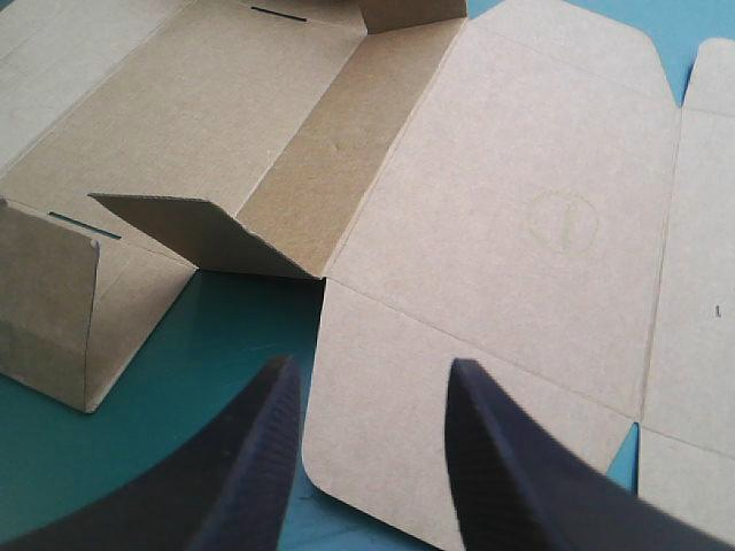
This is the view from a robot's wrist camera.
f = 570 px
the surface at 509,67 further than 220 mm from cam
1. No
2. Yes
2. Yes
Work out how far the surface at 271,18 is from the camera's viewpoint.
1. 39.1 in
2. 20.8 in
2. 20.8 in
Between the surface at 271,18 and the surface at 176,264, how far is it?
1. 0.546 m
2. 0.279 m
2. 0.279 m
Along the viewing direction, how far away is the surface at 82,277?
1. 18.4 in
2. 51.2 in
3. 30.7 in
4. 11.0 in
4. 11.0 in
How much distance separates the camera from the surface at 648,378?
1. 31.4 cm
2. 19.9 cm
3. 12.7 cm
1. 31.4 cm
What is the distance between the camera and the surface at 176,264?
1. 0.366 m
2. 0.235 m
1. 0.366 m
